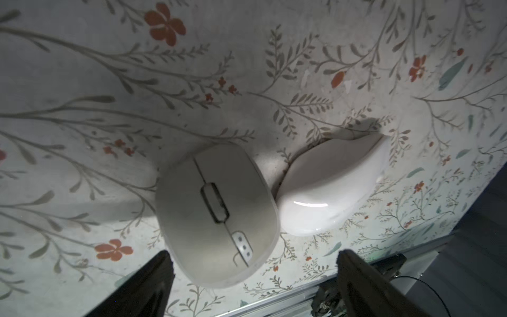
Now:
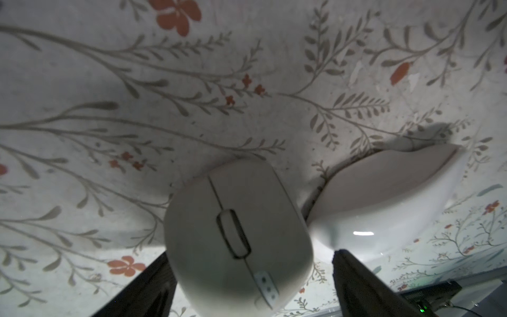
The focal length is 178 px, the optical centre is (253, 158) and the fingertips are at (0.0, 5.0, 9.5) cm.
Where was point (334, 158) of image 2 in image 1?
[294, 145]
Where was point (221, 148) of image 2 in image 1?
[202, 137]
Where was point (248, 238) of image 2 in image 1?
[227, 206]
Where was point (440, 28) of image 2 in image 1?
[362, 48]
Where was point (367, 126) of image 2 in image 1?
[318, 120]
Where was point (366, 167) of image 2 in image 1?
[319, 153]
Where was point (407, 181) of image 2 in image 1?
[346, 161]
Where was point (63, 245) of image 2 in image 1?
[52, 230]
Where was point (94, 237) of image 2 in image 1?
[84, 221]
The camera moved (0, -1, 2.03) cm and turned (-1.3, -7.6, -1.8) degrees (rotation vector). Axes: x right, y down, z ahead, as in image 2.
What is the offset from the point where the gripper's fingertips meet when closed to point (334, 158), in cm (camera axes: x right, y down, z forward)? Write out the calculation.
In image 1: (294, 145)
Lens distortion: small, but non-square pixels can throw off triangulation
Estimated depth ≈ 10.2 cm
Right of the camera = (x - centre x) · depth / focal length = (334 - 253) · 10.2 / 178 = 4.6 cm
Down from the camera = (y - centre y) · depth / focal length = (158 - 158) · 10.2 / 178 = 0.0 cm
From the fingertips = (right, down, depth) - fingertips = (4.6, 0.0, 10.2) - (0.0, 5.0, 9.5) = (4.6, -5.0, 0.7) cm
Would closing now pinch that exact spot? no
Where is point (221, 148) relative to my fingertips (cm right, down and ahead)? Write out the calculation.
In image 1: (202, 137)
Lens distortion: small
Without the rotation = (202, 137) rotated by (1.3, 7.6, 1.8) degrees = (227, 132)
Parallax in y = 132 - 148 = -16 px
Pixels from centre = 132 - 158 = -26 px
Depth = (focal length · move down - pixels from centre · move ahead) / parallax = (178 · (-1) - (-26) · 2.03) / (-16) = (-178 - (-52.78)) / (-16) = -125.22 / (-16) = 7.8 cm
Right of the camera = (x - centre x) · depth / focal length = (221 - 253) · 7.8 / 178 = -1.4 cm
Down from the camera = (y - centre y) · depth / focal length = (148 - 158) · 7.8 / 178 = -0.4 cm
From the fingertips = (right, down, depth) - fingertips = (-1.4, -0.4, 7.8) - (0.0, 5.0, 9.5) = (-1.4, -5.4, -1.7) cm
Would closing now pinch that exact spot? no
